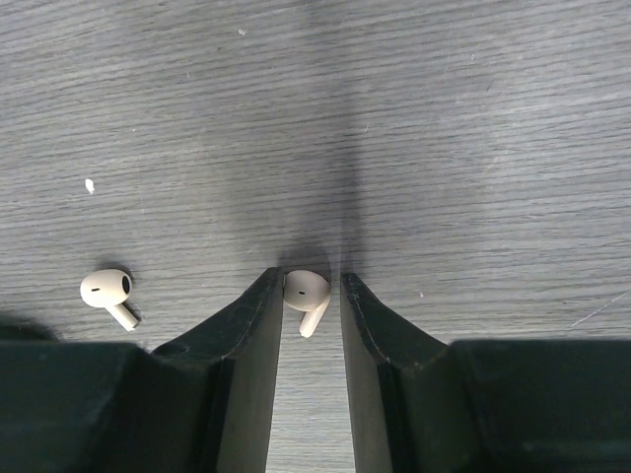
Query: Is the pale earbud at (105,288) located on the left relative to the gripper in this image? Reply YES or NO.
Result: YES
